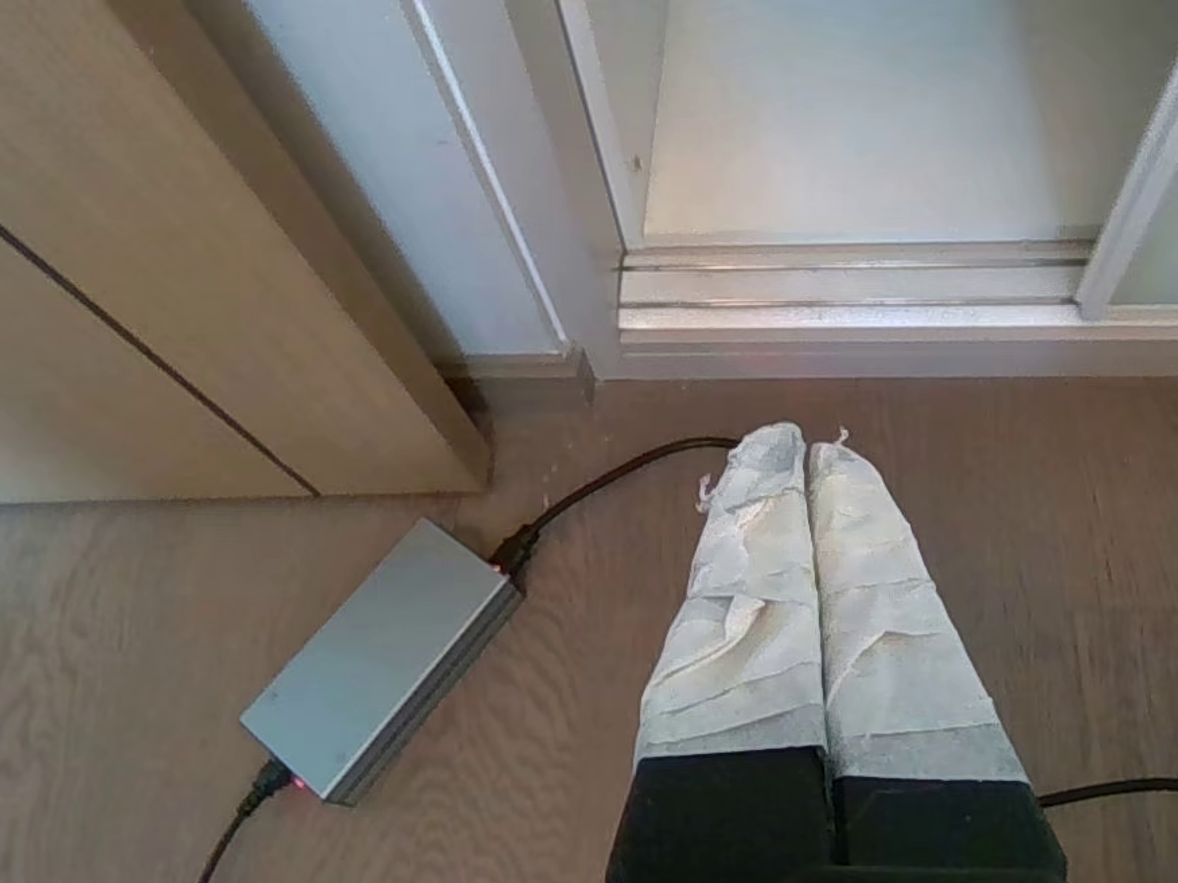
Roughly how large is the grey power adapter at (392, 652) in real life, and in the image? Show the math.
Physical size ≈ 20.6 cm
Opposite edges: (289, 769), (477, 556)
Apparent size = √((477 − 289)² + (769 − 556)²) = 284 px
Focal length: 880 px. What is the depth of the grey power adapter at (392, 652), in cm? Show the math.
Distance from the camera = focal length × physical size / apparent size = 880 × 20.6 / 284 = 63.8 cm
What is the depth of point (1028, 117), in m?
0.84
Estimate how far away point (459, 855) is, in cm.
65.9
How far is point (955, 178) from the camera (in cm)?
81.4
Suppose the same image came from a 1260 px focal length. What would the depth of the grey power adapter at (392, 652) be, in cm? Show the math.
Distance from the camera = focal length × physical size / apparent size = 1260 × 20.6 / 284 = 91.4 cm
